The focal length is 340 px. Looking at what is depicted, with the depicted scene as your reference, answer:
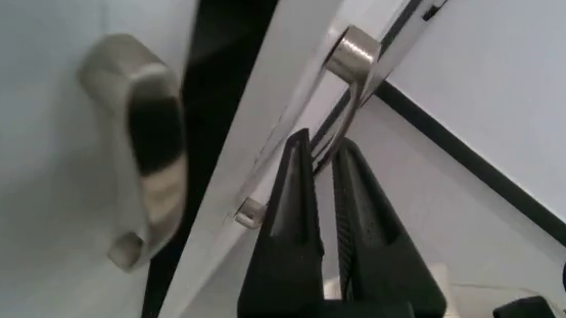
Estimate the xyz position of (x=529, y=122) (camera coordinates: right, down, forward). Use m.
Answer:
(0.687, -0.102, 0.895)

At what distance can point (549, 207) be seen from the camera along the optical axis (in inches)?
39.22

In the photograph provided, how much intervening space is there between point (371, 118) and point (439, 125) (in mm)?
215

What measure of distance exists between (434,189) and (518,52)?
0.437 m

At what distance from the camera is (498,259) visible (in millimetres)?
879

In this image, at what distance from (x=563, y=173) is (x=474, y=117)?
0.957 ft

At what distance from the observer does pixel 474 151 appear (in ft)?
3.357

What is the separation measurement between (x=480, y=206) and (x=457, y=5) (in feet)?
2.007

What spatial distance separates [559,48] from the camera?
77.3cm

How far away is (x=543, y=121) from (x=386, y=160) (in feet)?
1.402

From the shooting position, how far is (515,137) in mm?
938

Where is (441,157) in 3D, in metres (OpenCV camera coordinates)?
(0.535, -0.004, 1.098)

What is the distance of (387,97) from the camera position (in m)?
1.077

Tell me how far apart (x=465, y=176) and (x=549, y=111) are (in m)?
0.317

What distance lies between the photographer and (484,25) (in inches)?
32.49

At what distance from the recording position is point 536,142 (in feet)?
2.998

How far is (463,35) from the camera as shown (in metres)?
0.862

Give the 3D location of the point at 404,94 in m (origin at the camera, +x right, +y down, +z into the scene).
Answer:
(0.385, -0.204, 1.040)
